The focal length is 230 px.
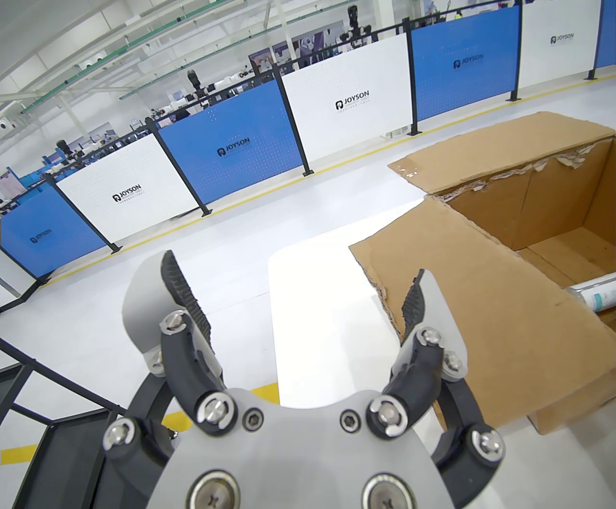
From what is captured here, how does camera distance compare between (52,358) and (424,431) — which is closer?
(424,431)

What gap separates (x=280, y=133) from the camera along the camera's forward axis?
2530 mm

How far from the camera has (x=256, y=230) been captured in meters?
2.133

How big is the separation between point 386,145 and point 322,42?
5.240 metres

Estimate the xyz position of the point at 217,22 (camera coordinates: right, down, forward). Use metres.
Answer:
(-2.069, -6.038, 5.469)

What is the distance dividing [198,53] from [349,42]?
18.293 ft

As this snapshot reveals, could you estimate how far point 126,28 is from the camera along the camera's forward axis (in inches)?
204.49

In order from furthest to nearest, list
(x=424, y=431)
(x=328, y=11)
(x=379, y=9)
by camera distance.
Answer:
(x=328, y=11), (x=379, y=9), (x=424, y=431)

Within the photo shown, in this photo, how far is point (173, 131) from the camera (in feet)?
7.740

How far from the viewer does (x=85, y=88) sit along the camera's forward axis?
18.507 feet

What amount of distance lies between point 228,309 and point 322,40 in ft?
24.369

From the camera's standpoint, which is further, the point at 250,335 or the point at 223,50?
the point at 223,50

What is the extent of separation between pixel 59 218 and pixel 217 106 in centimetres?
229.5

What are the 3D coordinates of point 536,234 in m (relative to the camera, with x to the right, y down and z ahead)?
(0.382, -0.040, 0.345)

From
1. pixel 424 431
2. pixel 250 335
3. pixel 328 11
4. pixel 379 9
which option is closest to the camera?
pixel 424 431

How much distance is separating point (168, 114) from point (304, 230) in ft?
6.665

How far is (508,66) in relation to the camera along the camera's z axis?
7.827 ft

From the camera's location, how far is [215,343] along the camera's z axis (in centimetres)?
134.5

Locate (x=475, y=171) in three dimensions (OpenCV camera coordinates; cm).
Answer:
(22.5, -11.1, 28.2)

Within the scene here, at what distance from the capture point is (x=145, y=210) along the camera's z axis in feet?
8.916

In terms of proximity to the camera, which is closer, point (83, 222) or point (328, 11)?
point (83, 222)

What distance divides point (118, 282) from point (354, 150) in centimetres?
308.5

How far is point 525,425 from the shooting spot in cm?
21.0
